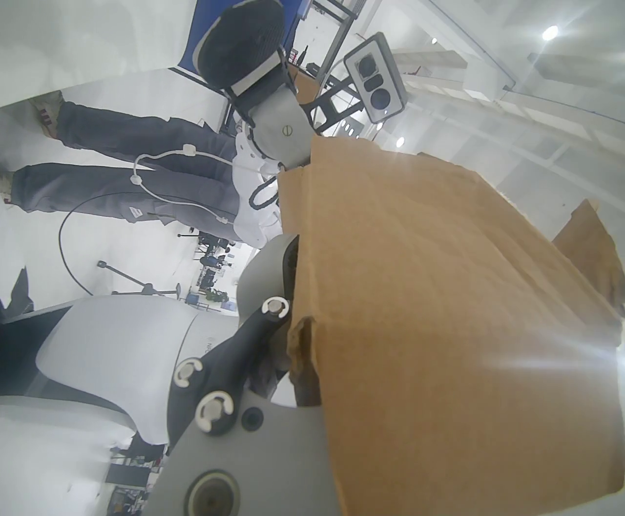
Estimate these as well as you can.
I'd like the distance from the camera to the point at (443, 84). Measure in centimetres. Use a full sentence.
From the viewpoint of this photo, the point at (443, 84) is 491cm away.
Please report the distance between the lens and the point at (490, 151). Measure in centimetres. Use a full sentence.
From the viewpoint of this photo, the point at (490, 151) is 453cm away.
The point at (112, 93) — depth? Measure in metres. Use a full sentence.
Seen from the camera, the point at (112, 93) lies at a depth of 1.16m.
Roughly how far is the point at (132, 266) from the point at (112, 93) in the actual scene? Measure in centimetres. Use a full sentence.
The real-world distance between the point at (132, 266) and the point at (112, 93) is approximately 169cm.
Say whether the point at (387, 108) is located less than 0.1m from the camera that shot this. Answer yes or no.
No
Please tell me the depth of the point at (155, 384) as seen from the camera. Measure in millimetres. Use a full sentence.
Seen from the camera, the point at (155, 384) lies at a depth of 321mm.
